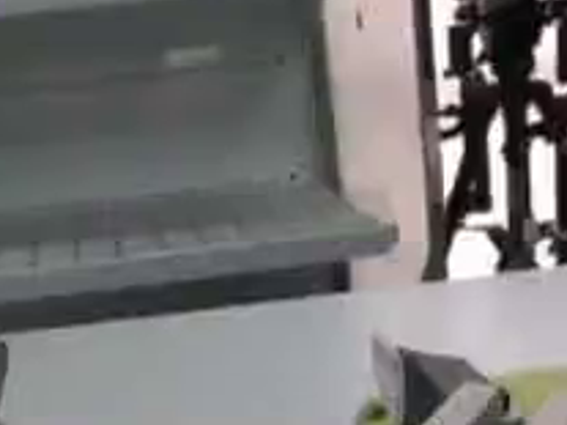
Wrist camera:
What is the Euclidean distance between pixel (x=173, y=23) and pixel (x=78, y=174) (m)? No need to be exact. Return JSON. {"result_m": 0.3}
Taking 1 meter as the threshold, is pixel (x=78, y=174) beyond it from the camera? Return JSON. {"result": true}
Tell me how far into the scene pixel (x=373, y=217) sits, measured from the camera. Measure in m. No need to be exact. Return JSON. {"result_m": 1.3}
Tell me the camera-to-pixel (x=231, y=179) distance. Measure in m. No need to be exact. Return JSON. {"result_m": 1.5}
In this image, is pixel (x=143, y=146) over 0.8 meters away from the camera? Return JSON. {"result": true}
